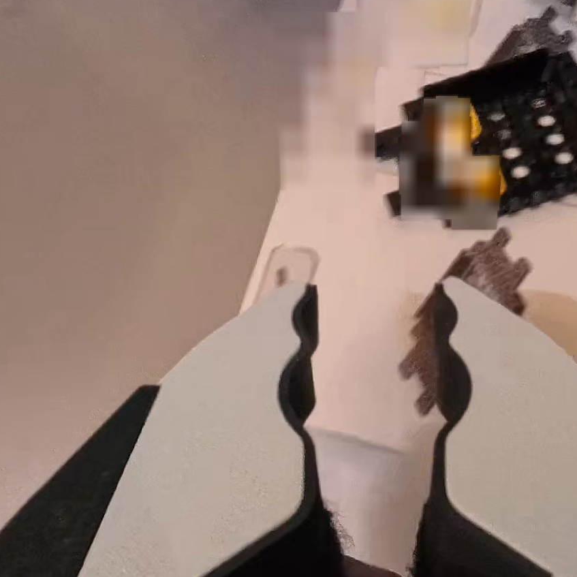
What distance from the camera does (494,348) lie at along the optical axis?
0.096 meters

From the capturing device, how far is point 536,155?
182 mm

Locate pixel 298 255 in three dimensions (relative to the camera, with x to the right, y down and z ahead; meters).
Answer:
(0.005, -0.011, 0.196)

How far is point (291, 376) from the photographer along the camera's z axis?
0.318 ft

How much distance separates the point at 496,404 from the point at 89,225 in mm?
179

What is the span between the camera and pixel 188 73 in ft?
0.776

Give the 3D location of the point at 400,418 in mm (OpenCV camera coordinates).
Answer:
(36, 42, 168)

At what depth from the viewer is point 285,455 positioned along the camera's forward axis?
80mm

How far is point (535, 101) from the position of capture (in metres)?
0.191

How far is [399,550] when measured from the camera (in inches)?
6.11

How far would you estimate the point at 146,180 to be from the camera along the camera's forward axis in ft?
0.733

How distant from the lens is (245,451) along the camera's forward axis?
0.082 meters

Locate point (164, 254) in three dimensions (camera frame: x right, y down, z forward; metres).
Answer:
(-0.043, -0.012, 0.211)
